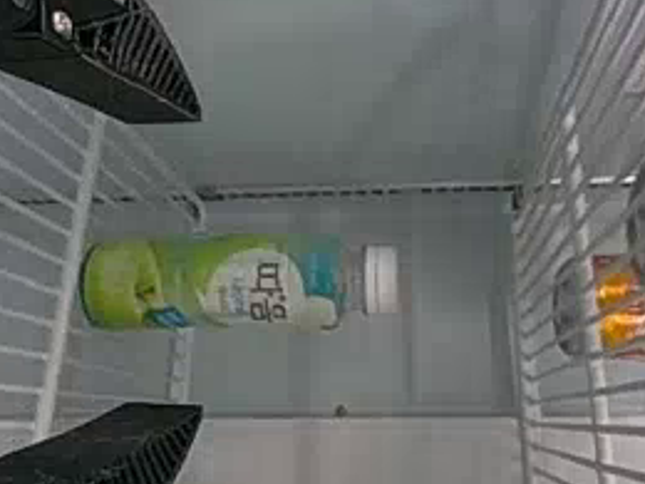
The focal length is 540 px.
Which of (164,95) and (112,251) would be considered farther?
(112,251)

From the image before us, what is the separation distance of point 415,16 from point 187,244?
175 millimetres

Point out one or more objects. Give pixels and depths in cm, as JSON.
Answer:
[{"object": "bottle", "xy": [217, 286], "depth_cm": 30.4}]

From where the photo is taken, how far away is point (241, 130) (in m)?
0.386

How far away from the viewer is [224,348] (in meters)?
0.482

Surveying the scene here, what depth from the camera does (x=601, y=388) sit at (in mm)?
246

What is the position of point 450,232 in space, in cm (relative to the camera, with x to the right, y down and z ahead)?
(11.6, -0.9, 47.8)

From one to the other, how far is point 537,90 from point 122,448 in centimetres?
29.3

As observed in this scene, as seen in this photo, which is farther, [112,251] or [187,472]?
[187,472]

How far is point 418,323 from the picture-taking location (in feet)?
1.514

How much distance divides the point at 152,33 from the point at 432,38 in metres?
0.175

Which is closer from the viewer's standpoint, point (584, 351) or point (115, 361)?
point (584, 351)

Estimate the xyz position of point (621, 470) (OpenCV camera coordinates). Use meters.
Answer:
(0.127, 0.097, 0.211)

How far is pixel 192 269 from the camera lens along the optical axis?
0.309 m

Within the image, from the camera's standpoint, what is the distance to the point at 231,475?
0.434 metres

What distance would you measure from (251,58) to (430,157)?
161 mm

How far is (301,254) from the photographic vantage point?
1.002 ft

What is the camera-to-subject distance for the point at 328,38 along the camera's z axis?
0.291 m
